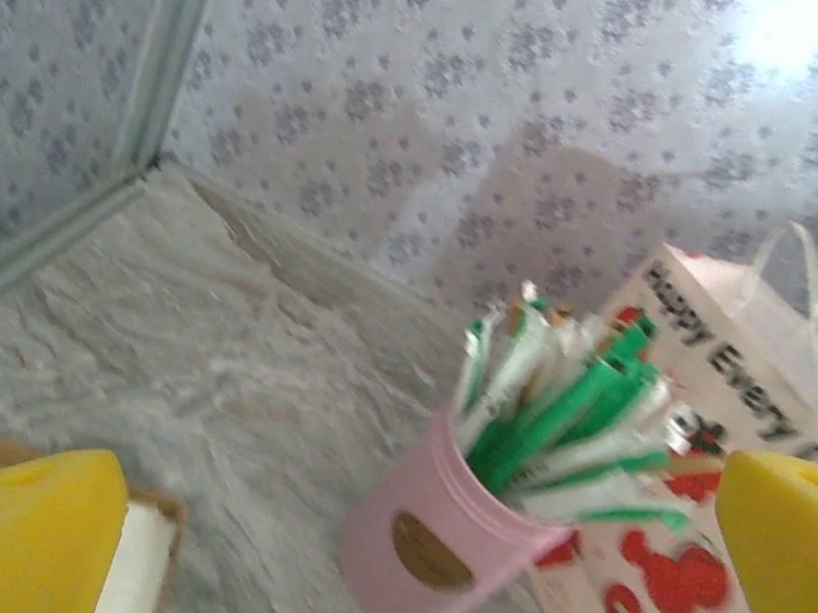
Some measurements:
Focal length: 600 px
Q1. Does the bag located at [760, 381] lie closer than 0.8 m to the tips of the claw?
(A) No (B) Yes
A1. B

